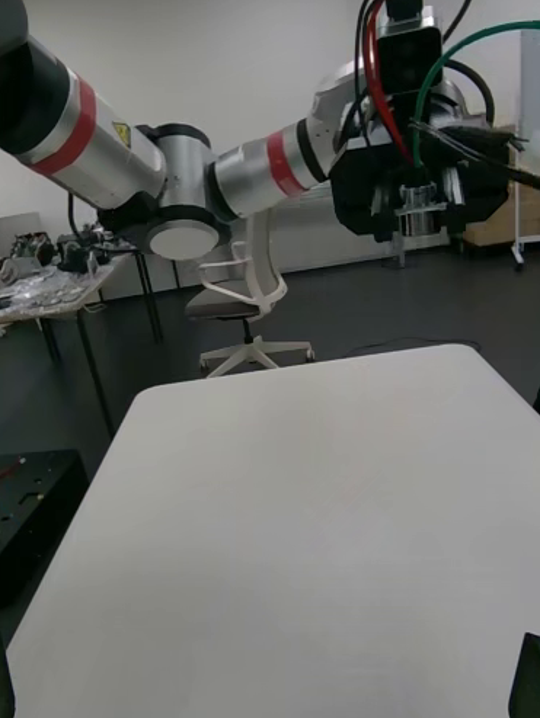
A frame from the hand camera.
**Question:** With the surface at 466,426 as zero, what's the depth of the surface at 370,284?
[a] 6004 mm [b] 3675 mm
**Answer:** b

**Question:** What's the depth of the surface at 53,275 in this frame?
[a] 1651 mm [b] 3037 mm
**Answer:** b

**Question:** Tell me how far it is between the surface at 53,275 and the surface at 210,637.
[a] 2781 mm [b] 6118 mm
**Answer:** a

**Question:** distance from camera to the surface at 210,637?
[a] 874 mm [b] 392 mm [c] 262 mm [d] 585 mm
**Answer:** d

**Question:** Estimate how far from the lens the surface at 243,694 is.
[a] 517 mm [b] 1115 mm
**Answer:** a

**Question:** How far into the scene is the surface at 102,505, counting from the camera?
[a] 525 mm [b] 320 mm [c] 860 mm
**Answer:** c

